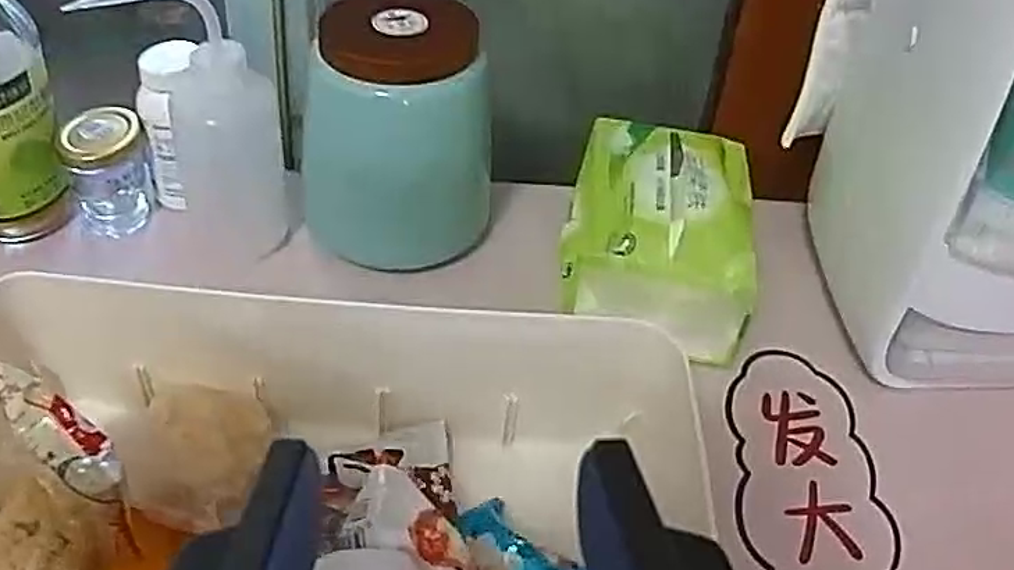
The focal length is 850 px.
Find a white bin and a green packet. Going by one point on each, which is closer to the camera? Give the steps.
White bin: at (525, 391), depth ≈ 37.9 cm
Green packet: at (655, 241), depth ≈ 41.8 cm
Compare the depths: 37.9 < 41.8
Closer: white bin
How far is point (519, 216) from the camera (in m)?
0.533
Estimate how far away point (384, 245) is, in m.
0.476
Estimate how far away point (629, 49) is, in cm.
53.8
